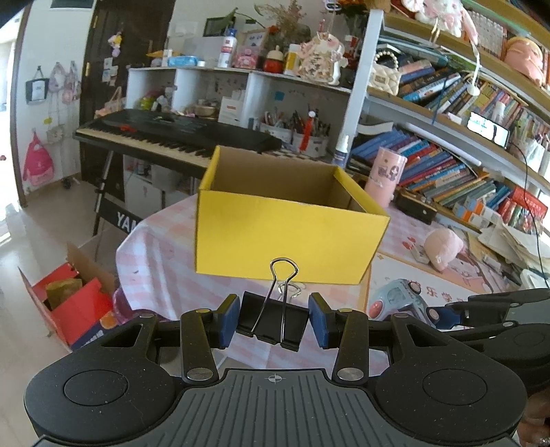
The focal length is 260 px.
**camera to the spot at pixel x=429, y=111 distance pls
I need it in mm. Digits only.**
622

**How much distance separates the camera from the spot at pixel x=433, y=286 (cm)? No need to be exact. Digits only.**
41

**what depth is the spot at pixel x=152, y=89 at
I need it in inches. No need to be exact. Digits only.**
47

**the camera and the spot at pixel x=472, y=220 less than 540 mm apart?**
No

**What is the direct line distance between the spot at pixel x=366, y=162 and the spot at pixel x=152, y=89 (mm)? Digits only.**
1248

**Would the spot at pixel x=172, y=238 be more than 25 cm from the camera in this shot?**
Yes

